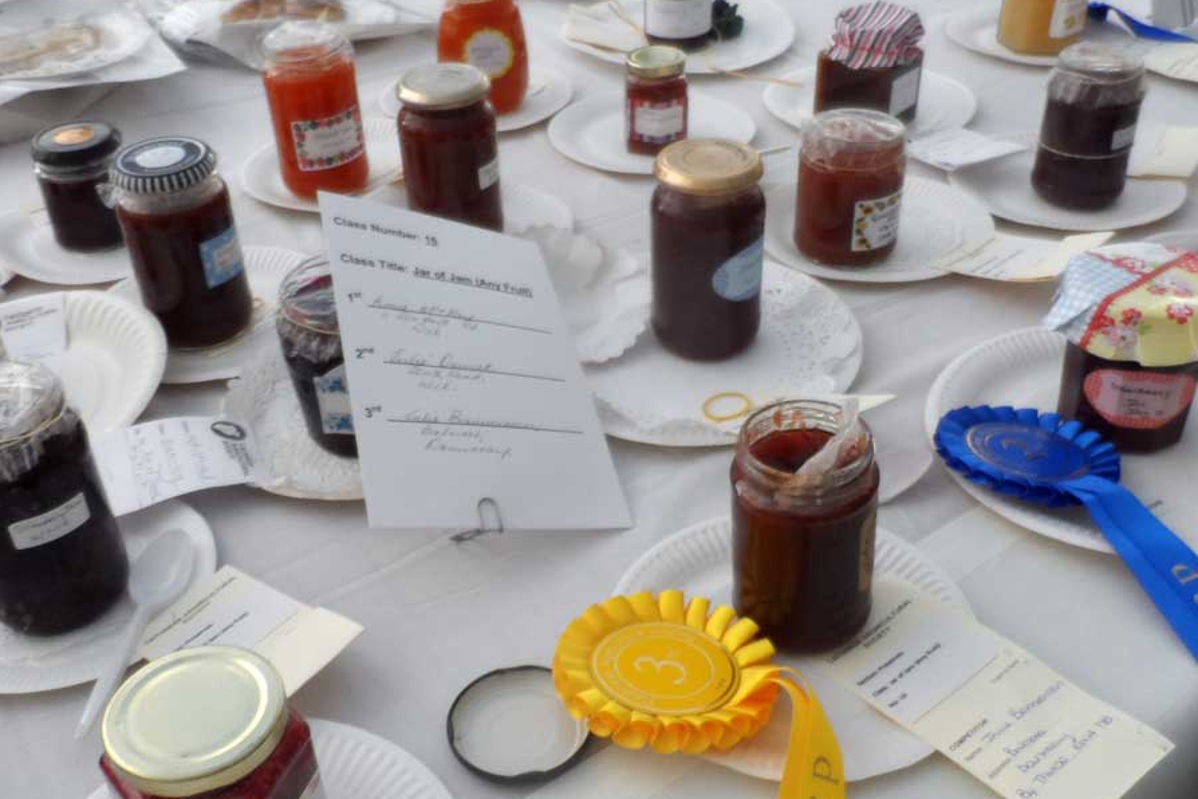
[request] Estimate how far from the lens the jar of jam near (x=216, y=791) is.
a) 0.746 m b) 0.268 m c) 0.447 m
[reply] c)
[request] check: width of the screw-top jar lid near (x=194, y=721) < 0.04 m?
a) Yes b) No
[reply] b)
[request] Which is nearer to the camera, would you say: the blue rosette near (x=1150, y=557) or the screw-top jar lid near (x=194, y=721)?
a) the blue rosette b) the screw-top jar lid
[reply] b)
